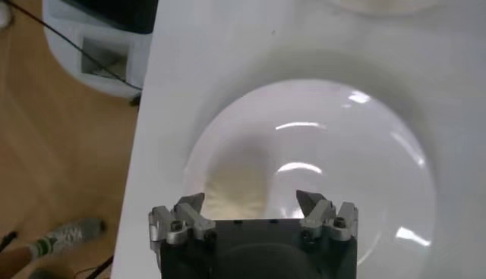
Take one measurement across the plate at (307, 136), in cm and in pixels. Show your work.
Actual size ≈ 30.2 cm
Edge pixels: (210, 124), (434, 214)
Size in pixels = sqrt((434 - 210)^2 + (214 - 124)^2) = 241 px
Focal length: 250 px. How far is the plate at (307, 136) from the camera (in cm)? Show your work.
Distance = focal length * actual size / size in pixels = 250 * 30.2 / 241 = 31.3 cm
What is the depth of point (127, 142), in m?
1.12
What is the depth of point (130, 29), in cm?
83.0
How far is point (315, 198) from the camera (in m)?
0.20
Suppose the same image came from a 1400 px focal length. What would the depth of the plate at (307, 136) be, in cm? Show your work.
Distance = focal length * actual size / size in pixels = 1400 * 30.2 / 241 = 175.4 cm
